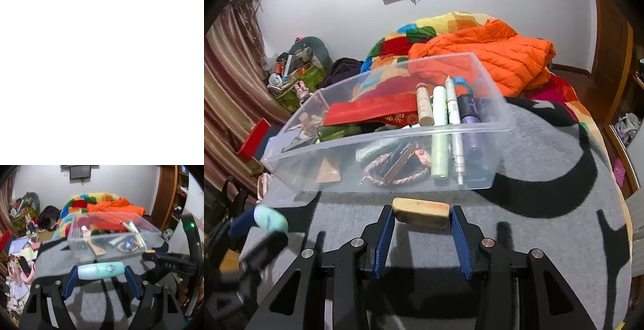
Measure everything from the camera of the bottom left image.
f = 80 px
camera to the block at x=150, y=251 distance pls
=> 17.7 centimetres
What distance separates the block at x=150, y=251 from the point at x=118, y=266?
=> 12.1 centimetres
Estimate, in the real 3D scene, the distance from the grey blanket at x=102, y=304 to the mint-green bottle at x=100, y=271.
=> 7.3 centimetres
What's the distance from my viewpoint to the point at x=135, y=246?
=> 19.5 centimetres
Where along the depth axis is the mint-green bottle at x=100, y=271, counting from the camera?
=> 10.8 centimetres
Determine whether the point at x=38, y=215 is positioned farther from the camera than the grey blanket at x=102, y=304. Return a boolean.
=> true
